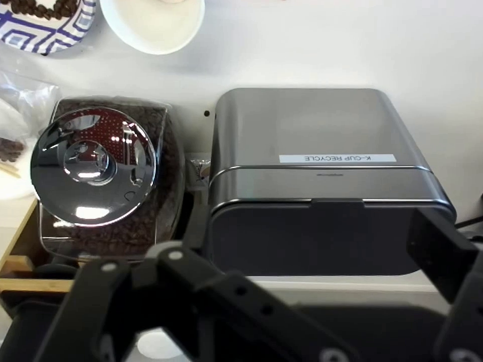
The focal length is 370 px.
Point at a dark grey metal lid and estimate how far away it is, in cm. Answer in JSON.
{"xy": [92, 156], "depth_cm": 38.3}
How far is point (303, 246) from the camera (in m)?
0.37
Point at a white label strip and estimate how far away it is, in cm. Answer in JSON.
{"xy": [287, 159], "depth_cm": 38.0}
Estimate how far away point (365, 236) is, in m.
0.36
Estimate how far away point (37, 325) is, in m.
0.47
